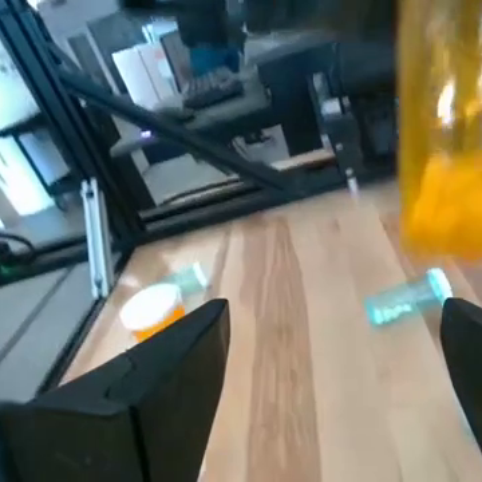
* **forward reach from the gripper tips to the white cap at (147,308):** 0.19 m
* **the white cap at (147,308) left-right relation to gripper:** left
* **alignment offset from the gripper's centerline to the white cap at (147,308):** left by 0.12 m / down by 0.10 m
